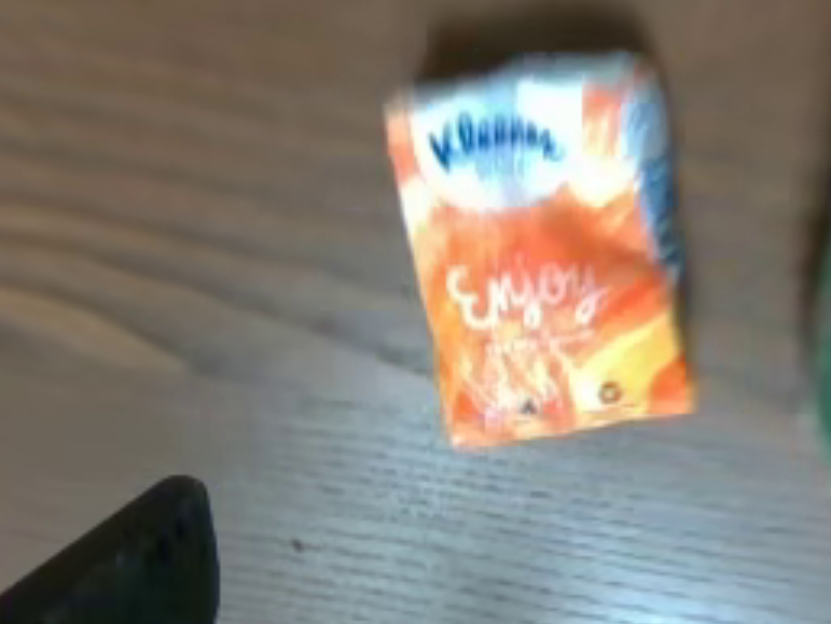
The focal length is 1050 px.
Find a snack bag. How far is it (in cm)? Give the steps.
Pixel: (525, 147)
Edges: (515, 61), (579, 427)
Size in pixels = √((579 − 515)² + (427 − 61)²) = 372 px
Real size ≈ 7.5 cm
Distance from the camera = focal length × real size / size in pixels = 1050 × 7.5 / 372 = 21.2 cm
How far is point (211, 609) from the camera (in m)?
0.10
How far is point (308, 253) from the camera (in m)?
0.24
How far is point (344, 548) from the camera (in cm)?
25.3
